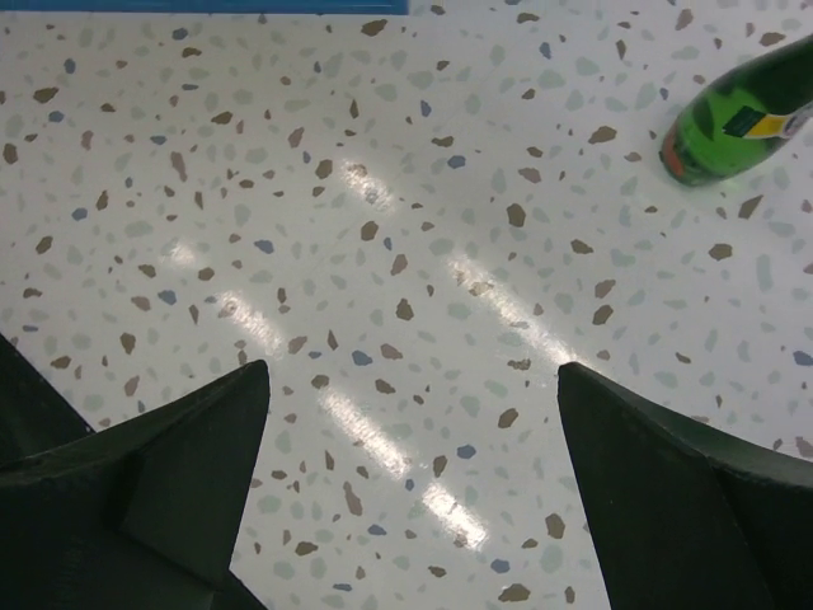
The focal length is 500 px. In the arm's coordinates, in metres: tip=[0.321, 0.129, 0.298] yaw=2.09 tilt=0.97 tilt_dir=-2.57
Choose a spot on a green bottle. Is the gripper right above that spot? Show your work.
Green bottle: at (746, 115)
Going straight down, the gripper lands at: (440, 362)
Gap right in the image ≈ 0.198 m
Gap up in the image ≈ 0.157 m
Image right, in the arm's axes = (cos(yaw), sin(yaw)) = (cos(2.09), sin(2.09)) = (-0.496, 0.868)
Image up, in the arm's axes = (-sin(yaw), cos(yaw)) = (-0.868, -0.496)
Move = gap right × image right + gap up × image up = 0.198 × (-0.496, 0.868) + 0.157 × (-0.868, -0.496) = (-0.234, 0.094) m
Goal = tip + move = (0.321, 0.129) + (-0.234, 0.094) = (0.087, 0.223) m
Length of the move = √((-0.234)² + 0.094²) = 0.252 m
Lined up (within 0.02 m)? 0.252 ≥ 0.02, so no
